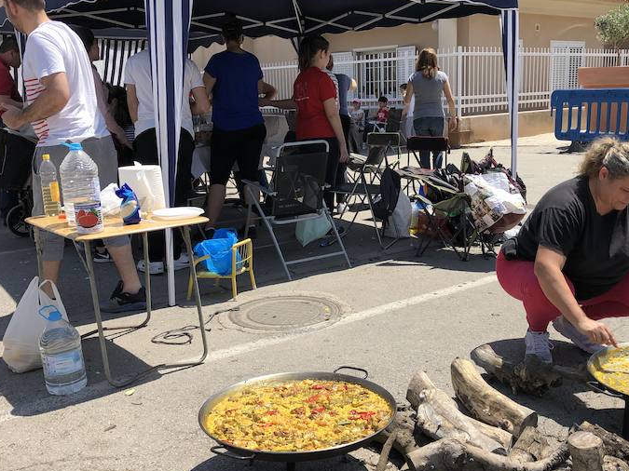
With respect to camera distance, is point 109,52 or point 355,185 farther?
point 109,52

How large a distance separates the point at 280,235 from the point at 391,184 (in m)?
1.62

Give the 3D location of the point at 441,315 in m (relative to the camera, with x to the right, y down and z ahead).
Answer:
(0.94, 0.59, 4.92)

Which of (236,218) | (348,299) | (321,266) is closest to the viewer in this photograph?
(348,299)

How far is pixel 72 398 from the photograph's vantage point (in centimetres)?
379

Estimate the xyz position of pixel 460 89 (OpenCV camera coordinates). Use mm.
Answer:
(3618, -3599, 16568)

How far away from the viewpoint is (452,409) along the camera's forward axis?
9.95 feet

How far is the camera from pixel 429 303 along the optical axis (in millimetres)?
5197

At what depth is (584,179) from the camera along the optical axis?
3.54m

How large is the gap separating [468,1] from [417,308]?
3.62m

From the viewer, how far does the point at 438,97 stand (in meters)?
9.51

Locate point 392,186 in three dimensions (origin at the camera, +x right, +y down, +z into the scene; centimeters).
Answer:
(82, -51, 702)

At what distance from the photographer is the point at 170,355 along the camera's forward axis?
4.36m

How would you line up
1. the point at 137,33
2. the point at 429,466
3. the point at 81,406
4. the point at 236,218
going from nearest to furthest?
the point at 429,466 → the point at 81,406 → the point at 236,218 → the point at 137,33

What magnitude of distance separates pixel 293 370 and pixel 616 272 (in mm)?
1956

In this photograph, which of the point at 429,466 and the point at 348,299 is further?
the point at 348,299

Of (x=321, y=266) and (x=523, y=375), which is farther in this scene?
(x=321, y=266)

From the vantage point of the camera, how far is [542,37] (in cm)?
2096

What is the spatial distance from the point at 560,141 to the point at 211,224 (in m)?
12.3

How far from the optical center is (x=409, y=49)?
19423mm

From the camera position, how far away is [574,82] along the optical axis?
20361mm

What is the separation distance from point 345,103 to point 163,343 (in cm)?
698

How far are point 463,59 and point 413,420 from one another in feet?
49.8
